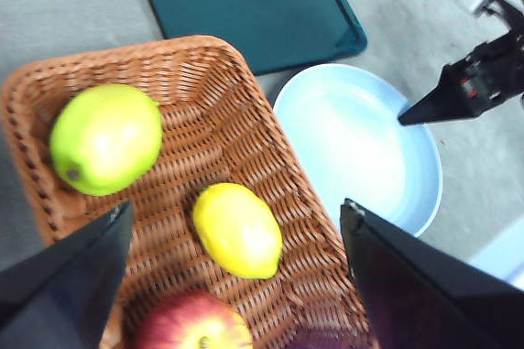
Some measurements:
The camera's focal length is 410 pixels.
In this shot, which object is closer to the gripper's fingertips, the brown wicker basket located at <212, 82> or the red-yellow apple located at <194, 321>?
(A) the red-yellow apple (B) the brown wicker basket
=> A
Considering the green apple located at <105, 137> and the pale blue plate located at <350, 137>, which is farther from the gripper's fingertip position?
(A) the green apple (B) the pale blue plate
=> B
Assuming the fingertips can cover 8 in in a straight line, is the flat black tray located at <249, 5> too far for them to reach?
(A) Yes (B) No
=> A
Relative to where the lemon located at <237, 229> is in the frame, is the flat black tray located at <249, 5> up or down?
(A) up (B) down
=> A
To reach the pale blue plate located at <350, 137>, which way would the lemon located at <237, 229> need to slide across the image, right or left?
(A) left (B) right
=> B
